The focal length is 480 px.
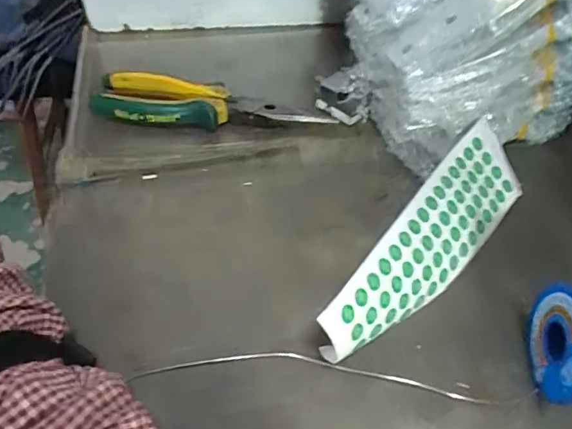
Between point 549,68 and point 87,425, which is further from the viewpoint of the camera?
point 549,68

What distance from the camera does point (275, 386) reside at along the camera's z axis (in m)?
0.268

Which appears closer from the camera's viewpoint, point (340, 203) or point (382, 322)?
point (382, 322)

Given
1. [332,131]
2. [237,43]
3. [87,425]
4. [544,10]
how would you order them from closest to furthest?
1. [87,425]
2. [544,10]
3. [332,131]
4. [237,43]

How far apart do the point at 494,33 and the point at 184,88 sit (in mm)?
244

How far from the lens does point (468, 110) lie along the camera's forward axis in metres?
0.345

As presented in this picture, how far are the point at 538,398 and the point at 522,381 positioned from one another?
1.1 centimetres

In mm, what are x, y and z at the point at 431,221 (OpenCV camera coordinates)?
(91, 5, 300)

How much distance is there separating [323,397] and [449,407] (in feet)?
0.226

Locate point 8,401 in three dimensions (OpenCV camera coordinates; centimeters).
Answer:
(-10.4, 7.0, 17.8)

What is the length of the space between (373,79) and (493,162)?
0.122 m

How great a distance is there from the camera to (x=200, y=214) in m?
0.345

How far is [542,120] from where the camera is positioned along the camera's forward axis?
0.384 meters

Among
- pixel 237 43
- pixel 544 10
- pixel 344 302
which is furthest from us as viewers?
pixel 237 43

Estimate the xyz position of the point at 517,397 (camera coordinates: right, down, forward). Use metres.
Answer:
(0.130, 0.103, 0.265)

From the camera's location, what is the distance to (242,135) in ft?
1.281

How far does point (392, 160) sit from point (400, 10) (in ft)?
0.366

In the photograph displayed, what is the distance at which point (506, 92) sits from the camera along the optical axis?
13.79 inches

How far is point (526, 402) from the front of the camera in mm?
264

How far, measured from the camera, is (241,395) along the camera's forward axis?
0.266 meters

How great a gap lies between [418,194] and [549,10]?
0.158 metres

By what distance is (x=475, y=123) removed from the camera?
1.154 feet

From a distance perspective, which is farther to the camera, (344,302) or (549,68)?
(549,68)
